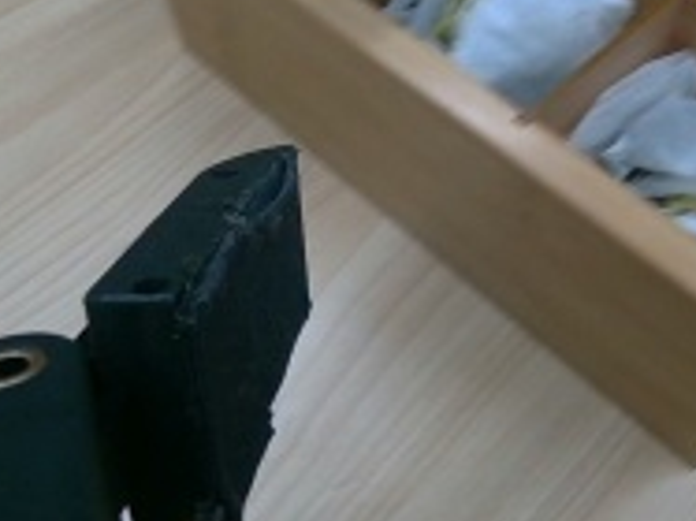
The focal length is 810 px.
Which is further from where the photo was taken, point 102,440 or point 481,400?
point 481,400

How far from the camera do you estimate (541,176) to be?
0.18 meters

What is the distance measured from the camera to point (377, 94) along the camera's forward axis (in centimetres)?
21.4

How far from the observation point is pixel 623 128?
20.9 cm

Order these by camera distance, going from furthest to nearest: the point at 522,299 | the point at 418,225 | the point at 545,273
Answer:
1. the point at 418,225
2. the point at 522,299
3. the point at 545,273

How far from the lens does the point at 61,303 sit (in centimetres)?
26.1

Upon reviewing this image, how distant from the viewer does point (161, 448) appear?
0.272ft

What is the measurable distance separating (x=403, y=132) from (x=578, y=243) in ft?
0.20

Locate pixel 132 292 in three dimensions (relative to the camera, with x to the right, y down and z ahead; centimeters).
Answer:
(-1.9, 0.3, 7.8)

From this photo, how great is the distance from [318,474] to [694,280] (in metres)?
0.12

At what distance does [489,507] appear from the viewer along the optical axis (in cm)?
21.6

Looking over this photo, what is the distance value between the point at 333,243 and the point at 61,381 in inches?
7.34

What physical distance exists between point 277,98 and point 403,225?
0.196 feet

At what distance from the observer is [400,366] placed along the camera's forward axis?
239mm

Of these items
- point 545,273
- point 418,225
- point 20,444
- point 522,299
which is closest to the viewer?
point 20,444

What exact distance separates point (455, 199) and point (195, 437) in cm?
14.7

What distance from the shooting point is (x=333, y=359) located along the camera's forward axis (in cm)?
24.3

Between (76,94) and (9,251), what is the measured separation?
0.06m

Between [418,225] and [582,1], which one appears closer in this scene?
[582,1]

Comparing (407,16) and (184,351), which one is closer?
(184,351)

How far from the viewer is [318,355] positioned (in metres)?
0.24

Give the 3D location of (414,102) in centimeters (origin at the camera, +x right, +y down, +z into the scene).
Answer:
(1.7, -3.9, 20.0)

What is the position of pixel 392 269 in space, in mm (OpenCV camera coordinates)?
(15, 3, 255)
